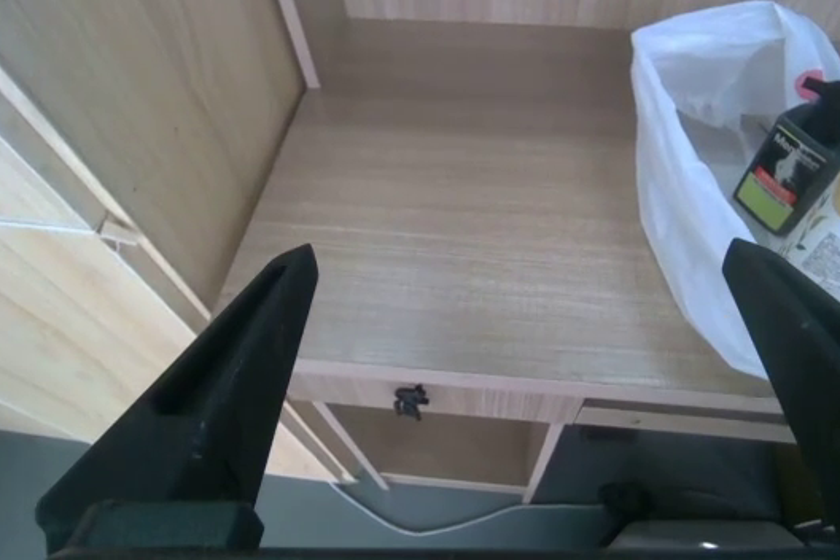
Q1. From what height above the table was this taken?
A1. 36.3 centimetres.

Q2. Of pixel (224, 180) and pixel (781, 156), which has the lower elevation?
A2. Pixel (224, 180).

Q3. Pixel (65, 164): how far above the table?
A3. 14.8 centimetres.

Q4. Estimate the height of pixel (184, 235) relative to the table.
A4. 4.5 centimetres.

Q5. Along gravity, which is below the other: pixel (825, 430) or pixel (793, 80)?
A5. Pixel (793, 80).

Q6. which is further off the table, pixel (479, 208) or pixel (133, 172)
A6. Pixel (133, 172).

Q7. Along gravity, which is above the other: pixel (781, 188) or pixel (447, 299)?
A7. Pixel (781, 188).

